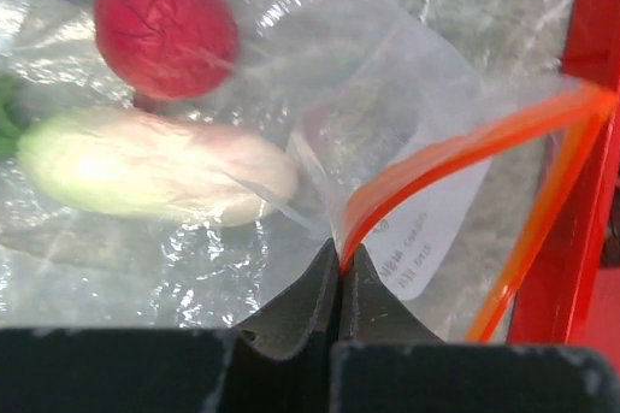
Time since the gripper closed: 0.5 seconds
Does the width of the white vegetable @ 153,161 exceed 3.6 centimeters? Yep.
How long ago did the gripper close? 0.5 seconds
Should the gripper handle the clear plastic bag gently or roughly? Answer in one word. Gently
Quick one: depth of the red fruit @ 167,24? It's about 22.5 centimeters away.
Depth check: which is nearer the camera, the object @ 601,147 or the white vegetable @ 153,161? The white vegetable sits closer.
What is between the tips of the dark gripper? The bag's orange edge
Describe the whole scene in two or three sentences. A dark gripper holds the orange edge of a clear plastic bag over a shiny, crinkled plastic-like surface. To the left are a round red item and a long pale green and whitish item, with a bit of green at the edge. A bright red structure runs along the right side.
